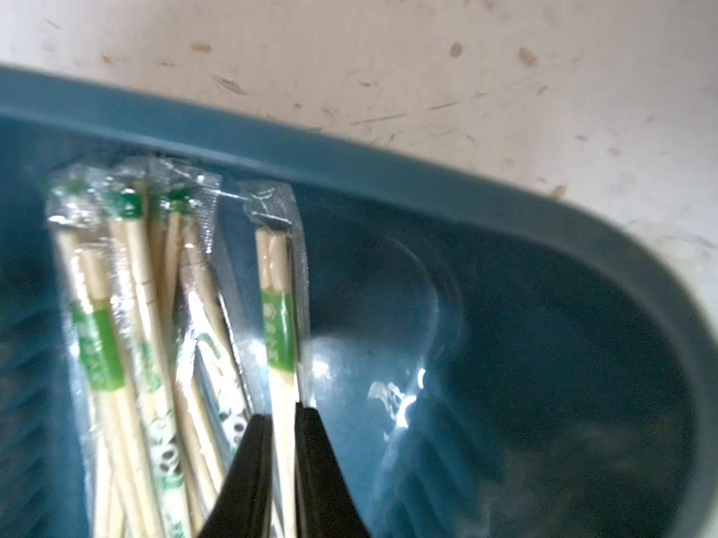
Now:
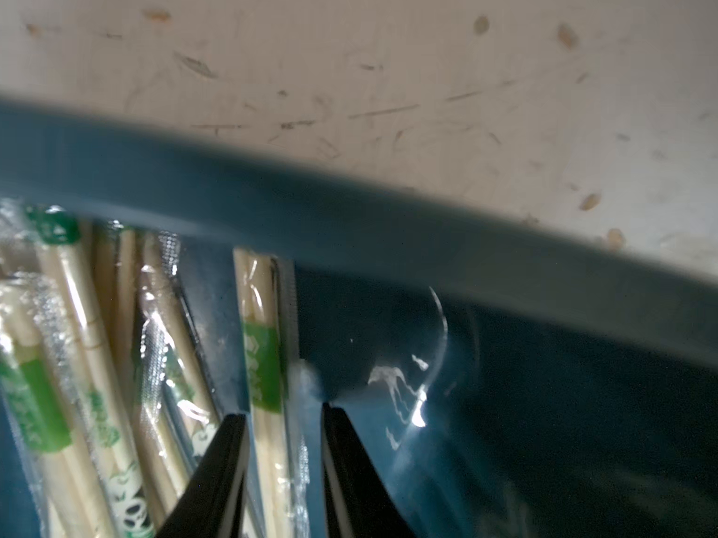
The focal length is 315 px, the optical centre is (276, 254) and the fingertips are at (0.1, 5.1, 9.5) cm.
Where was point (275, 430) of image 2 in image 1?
[289, 387]
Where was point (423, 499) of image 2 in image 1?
[420, 460]
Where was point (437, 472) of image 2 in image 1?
[433, 433]
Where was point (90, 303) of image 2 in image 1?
[146, 267]
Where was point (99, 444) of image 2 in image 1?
[145, 390]
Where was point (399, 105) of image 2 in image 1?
[391, 114]
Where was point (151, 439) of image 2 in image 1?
[183, 396]
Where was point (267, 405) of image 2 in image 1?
[282, 366]
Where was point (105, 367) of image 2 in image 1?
[154, 321]
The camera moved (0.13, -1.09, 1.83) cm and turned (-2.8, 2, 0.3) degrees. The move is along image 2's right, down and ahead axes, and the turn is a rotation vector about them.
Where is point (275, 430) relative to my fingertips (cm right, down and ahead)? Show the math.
Same point in image 1: (289, 387)
Lens distortion: small
With the camera's turn undone = (289, 387) rotated by (2.8, -2, -0.3) degrees = (278, 369)
Shift in y = 369 − 430 = -61 px
Pixels from centre = 369 − 254 = 115 px
Depth = (focal length × move down − pixels from centre × move ahead) / shift = (315 × (-1.09) − 115 × 1.83) / (-61) = (-343.35 − 210.45) / (-61) = -553.8 / (-61) = 9.1 cm
Right of the camera ≈ 0.0 cm
Down from the camera ≈ 4.7 cm
Offset = (right, down, depth) − fingertips = (0.0, 4.7, 9.1) − (0.1, 5.1, 9.5) = (-0.1, -0.4, -0.4) cm
Between the fingers? yes
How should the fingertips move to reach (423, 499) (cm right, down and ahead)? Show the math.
Same point in image 1: (420, 460)
Lens distortion: small
With the camera's turn undone = (420, 460) rotated by (2.8, -2, -0.3) degrees = (404, 435)
Shift in y = 435 − 499 = -64 px
Pixels from centre = 435 − 254 = 181 px
Depth = (focal length × move down − pixels from centre × move ahead) / shift = (315 × (-1.09) − 181 × 1.83) / (-64) = (-343.35 − 331.23) / (-64) = -674.58 / (-64) = 10.5 cm
Right of the camera ≈ 4.9 cm
Down from the camera ≈ 7.7 cm
Offset = (right, down, depth) − fingertips = (4.9, 7.7, 10.5) − (0.1, 5.1, 9.5) = (4.8, 2.6, 1.0) cm
Between the fingers? no
